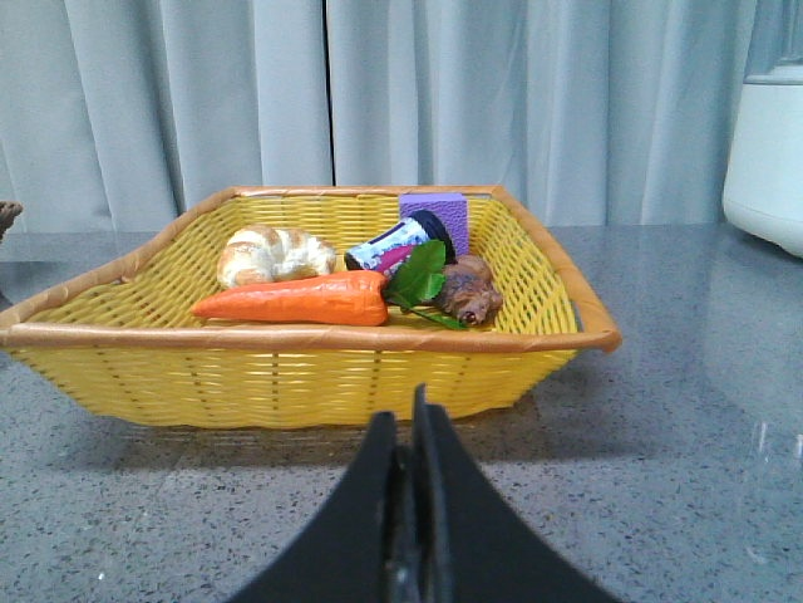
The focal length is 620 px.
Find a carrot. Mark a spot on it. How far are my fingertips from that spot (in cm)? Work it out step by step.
Where the fingertips would meet: at (413, 456), depth ~ 11.7 cm
Carrot: at (339, 298), depth ~ 43.2 cm
Ahead = object depth - fingertip depth = 43.2 - 11.7 = 31.5 cm
Right of the fingertips ~ -4.4 cm
Down from the fingertips ~ -2.4 cm
Total distance = sqrt(ahead**2 + right**2 + down**2) = sqrt(31.5**2 + (-4.4)**2 + (-2.4)**2) = 31.9 cm
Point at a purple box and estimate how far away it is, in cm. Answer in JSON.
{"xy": [449, 206], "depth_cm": 53.3}
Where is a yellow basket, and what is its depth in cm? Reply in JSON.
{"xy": [113, 333], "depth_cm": 26.2}
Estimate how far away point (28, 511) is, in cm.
27.5
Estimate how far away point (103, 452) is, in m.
0.317
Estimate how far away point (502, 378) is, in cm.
28.6
